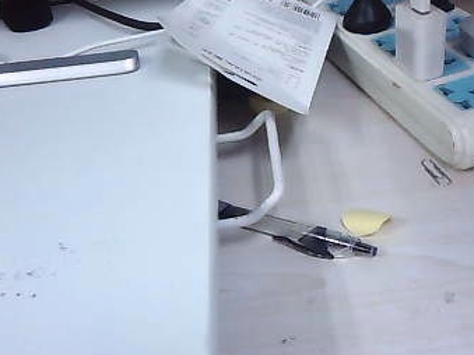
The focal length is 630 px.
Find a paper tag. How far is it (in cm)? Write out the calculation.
Pixel: (263, 38)
Edge pixels: (176, 8), (321, 65)
Span in the image = sqrt((321 - 176)^2 + (65 - 8)^2) = 156 px
Actual span ≈ 10.5 cm
Distance = focal length * actual span / span in the image = 630 * 10.5 / 156 = 42.4 cm
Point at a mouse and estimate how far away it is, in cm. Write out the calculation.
Pixel: (24, 10)
Edge pixels: (2, 18), (48, 2)
Span in the image = sqrt((48 - 2)^2 + (18 - 2)^2) = 49 px
Actual span ≈ 3.7 cm
Distance = focal length * actual span / span in the image = 630 * 3.7 / 49 = 47.6 cm
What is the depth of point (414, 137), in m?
0.41
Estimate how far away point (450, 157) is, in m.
0.37
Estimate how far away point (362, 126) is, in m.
0.43
